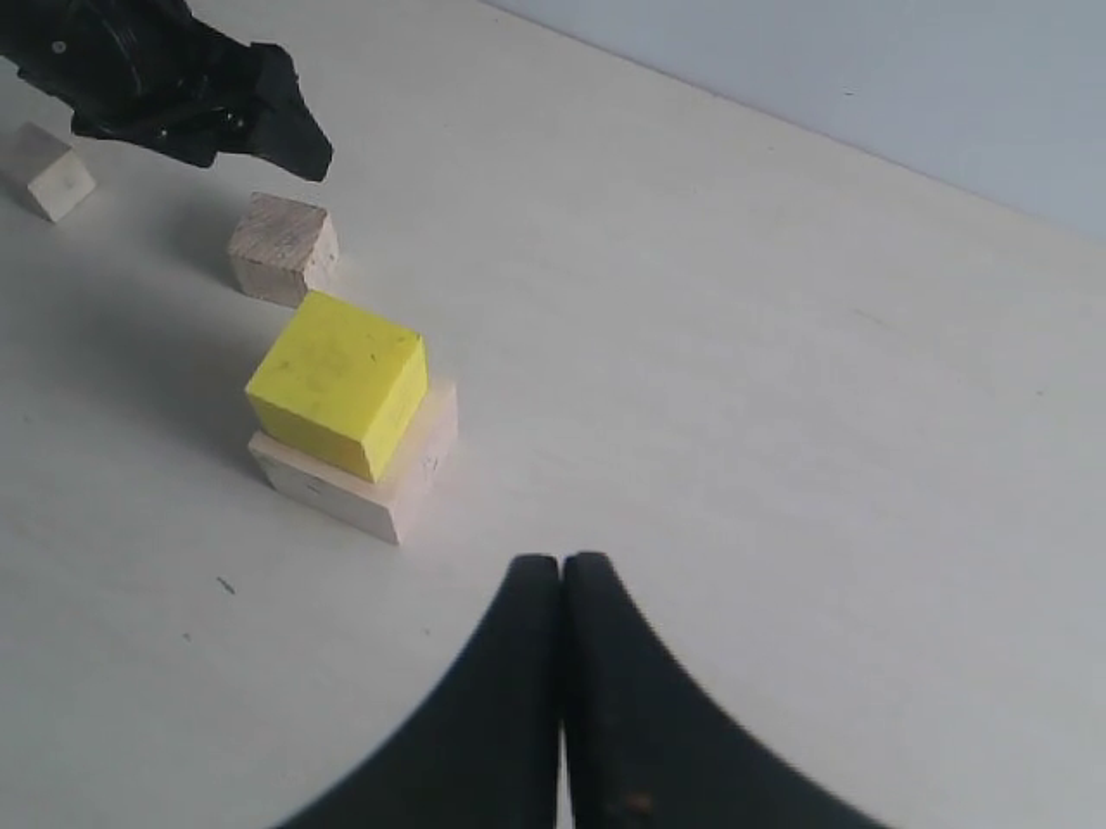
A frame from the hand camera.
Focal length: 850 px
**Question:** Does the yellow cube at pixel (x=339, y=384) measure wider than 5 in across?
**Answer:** No.

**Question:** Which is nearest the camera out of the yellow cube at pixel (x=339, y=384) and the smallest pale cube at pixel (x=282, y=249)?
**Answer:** The yellow cube is nearer the lens.

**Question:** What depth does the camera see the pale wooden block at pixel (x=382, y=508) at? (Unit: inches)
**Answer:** Roughly 17.4 in from the viewpoint.

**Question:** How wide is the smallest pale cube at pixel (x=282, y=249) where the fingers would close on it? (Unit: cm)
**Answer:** roughly 6.8 cm

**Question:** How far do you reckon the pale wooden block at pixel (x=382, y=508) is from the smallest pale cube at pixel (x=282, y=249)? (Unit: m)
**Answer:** It comes to 0.196 m.

